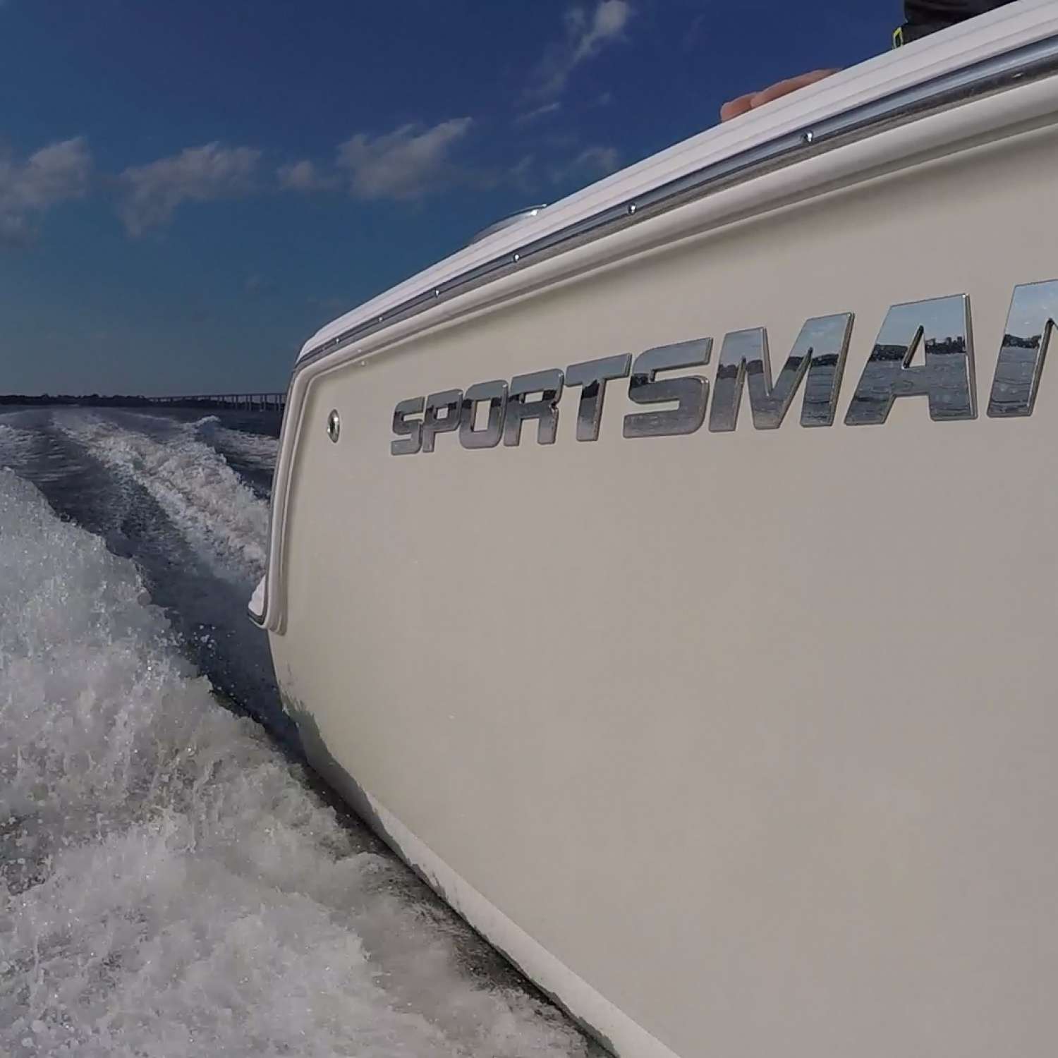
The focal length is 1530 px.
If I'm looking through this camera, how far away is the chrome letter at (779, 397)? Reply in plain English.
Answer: Around 1.62 metres.
